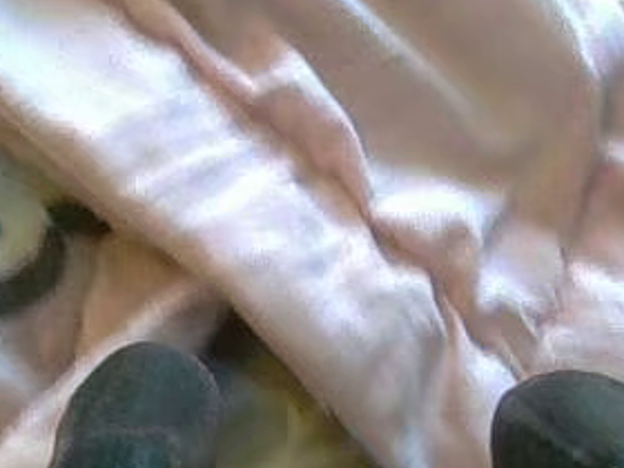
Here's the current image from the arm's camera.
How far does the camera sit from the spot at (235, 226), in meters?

I'd say 0.199 m.

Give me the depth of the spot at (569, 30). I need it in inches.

I'd say 9.7 in.

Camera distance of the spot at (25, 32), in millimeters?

Estimated at 212 mm.

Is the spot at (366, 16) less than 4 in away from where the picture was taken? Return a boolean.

false

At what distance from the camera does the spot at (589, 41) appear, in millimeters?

Depth: 249 mm.

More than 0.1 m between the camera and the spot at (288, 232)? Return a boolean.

true

